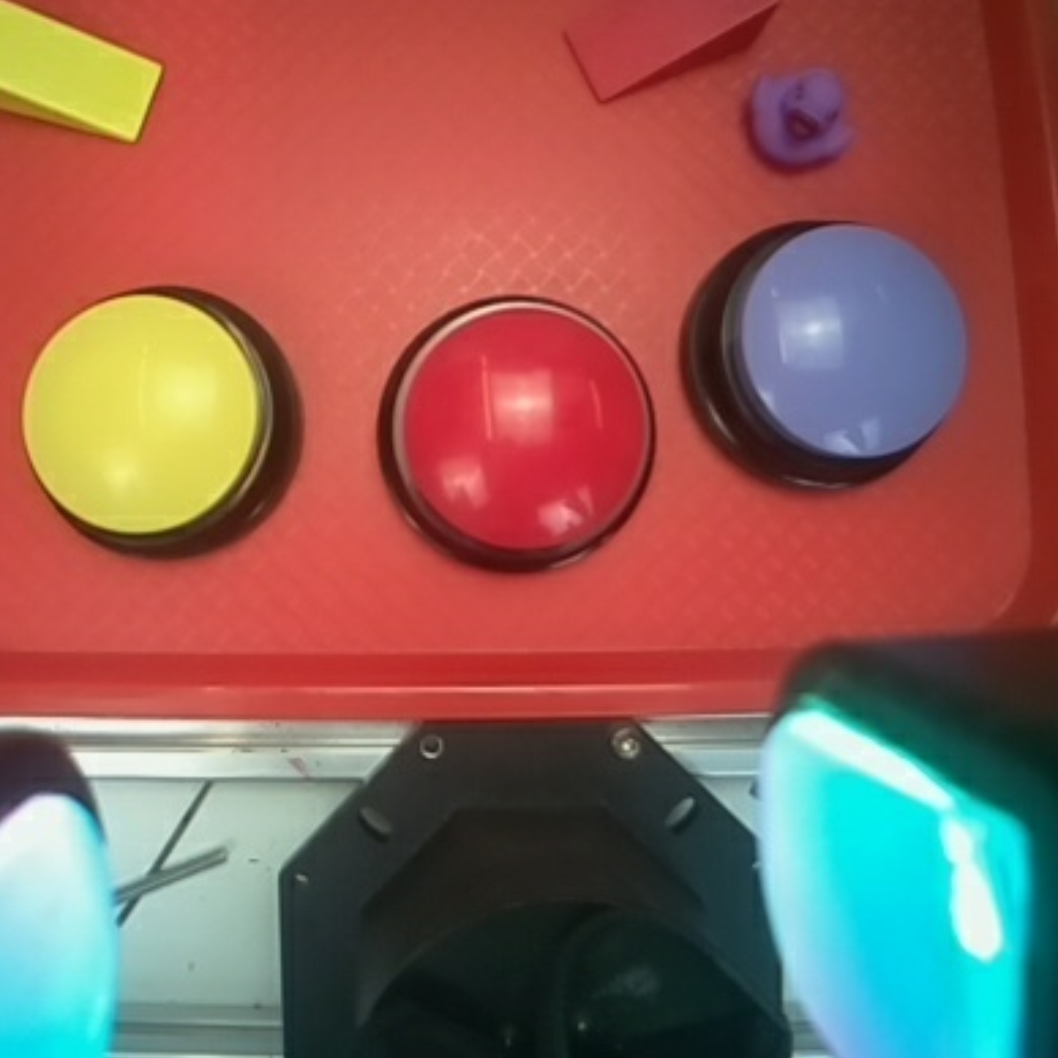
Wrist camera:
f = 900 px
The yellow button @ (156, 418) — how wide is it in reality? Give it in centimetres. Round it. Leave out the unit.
8
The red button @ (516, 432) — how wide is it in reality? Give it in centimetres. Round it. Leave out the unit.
8
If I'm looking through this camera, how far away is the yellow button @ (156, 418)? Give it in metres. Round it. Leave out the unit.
0.27
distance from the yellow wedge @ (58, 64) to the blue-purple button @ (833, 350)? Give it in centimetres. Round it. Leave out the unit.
27
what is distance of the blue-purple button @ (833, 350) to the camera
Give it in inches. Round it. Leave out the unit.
11
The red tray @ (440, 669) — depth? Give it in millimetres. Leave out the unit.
290
